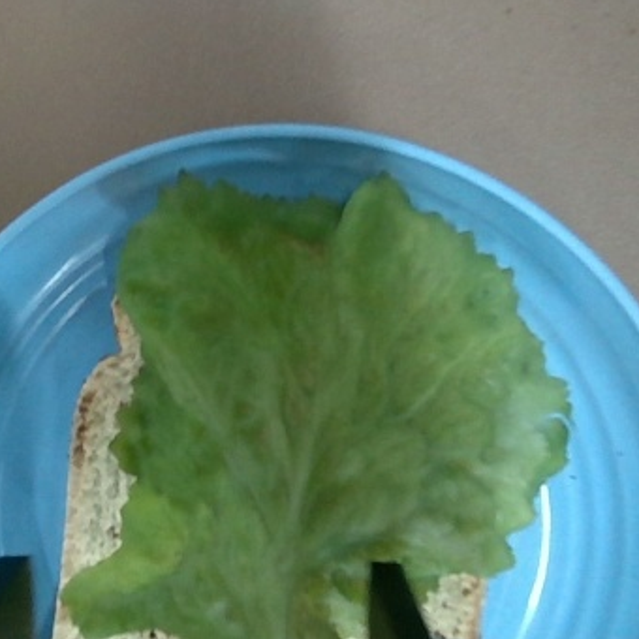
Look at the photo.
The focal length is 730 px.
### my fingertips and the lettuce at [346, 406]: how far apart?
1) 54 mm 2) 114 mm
1)

